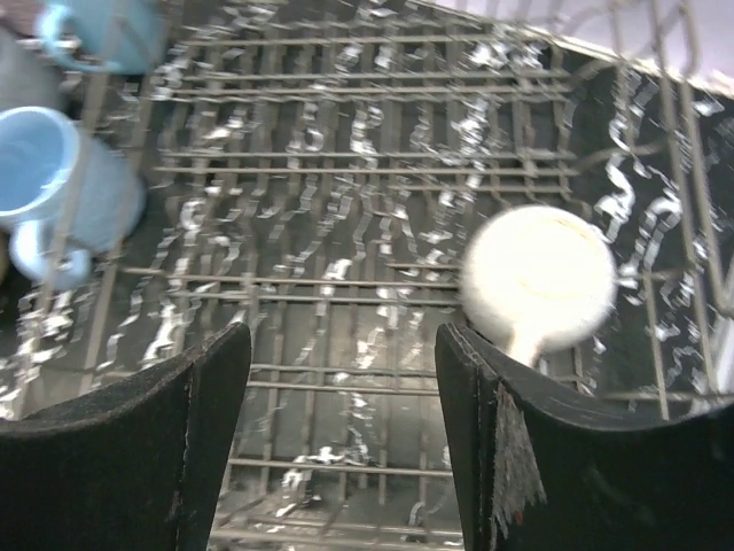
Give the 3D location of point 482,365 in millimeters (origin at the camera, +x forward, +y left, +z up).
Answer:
(102, -26, -19)

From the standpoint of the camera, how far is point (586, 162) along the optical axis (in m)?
0.388

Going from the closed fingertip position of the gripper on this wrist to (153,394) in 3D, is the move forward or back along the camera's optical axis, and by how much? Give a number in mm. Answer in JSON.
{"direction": "back", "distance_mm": 66}

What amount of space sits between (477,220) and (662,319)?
0.162 m

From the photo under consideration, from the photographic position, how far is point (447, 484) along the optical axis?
326 mm

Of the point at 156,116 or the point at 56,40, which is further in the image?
the point at 156,116

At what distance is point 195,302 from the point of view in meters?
0.379

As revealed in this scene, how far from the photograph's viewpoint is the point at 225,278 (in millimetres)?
379

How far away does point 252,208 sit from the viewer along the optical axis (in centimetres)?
40.0

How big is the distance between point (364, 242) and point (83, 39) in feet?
0.978

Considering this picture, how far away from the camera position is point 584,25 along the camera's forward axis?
41.4 centimetres

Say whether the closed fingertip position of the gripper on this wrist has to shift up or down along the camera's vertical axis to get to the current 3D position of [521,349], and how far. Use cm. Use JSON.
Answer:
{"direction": "down", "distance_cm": 2.5}

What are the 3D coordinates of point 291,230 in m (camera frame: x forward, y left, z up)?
(0.392, 0.066, 0.043)

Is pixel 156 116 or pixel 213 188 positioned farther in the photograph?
pixel 156 116

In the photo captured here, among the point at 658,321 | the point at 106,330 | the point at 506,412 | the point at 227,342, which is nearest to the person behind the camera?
the point at 506,412

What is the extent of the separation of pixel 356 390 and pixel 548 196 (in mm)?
228

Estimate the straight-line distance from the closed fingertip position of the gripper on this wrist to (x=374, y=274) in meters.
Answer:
0.226

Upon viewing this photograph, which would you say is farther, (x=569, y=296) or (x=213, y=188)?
(x=213, y=188)

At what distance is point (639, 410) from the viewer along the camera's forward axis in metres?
0.330

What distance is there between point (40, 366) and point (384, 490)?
302 millimetres

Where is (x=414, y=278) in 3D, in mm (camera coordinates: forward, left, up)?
(371, -38, 1)

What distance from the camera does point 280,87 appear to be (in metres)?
0.432

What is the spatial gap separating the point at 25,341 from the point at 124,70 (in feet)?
0.873

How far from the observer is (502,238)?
282mm

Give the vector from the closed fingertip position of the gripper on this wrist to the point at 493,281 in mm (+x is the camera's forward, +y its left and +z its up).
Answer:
(126, -85, 16)

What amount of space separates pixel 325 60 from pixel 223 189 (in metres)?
0.164

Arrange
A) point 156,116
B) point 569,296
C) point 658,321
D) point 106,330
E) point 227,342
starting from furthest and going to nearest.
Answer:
point 156,116, point 106,330, point 658,321, point 569,296, point 227,342
